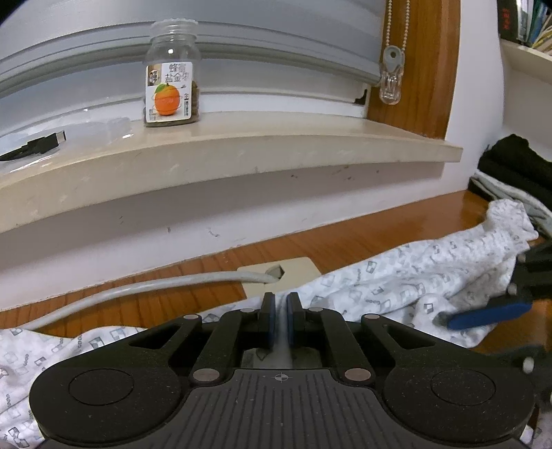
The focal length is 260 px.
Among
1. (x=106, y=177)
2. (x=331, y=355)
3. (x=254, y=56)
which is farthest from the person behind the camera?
(x=254, y=56)

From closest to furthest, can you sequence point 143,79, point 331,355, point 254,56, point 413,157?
point 331,355 → point 143,79 → point 254,56 → point 413,157

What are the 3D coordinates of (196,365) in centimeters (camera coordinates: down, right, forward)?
(3.7, -2.4, 6.3)

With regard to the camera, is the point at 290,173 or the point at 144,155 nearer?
the point at 144,155

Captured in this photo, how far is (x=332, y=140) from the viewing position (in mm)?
183

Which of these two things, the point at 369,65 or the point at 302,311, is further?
the point at 369,65

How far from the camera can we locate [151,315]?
0.157 m

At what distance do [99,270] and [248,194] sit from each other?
0.141 m

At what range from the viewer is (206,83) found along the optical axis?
0.726 feet

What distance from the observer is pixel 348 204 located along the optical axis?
295 millimetres

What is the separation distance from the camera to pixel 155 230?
0.601 feet

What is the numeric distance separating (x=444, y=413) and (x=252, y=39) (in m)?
0.285

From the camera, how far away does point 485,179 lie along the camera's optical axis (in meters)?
0.506

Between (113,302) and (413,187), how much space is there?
40.9 centimetres

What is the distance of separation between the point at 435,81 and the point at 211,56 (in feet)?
0.939

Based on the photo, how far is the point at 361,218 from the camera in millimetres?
312

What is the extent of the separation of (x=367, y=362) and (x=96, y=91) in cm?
26.4

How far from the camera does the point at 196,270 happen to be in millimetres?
201

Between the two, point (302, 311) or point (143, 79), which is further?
point (143, 79)

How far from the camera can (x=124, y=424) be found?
3.6 centimetres

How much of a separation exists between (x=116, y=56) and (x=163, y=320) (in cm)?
21.3

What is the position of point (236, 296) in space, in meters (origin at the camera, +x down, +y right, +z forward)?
(0.046, -0.035, 0.186)

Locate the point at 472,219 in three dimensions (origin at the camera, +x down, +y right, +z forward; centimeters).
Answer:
(-2.6, 33.8, 37.2)
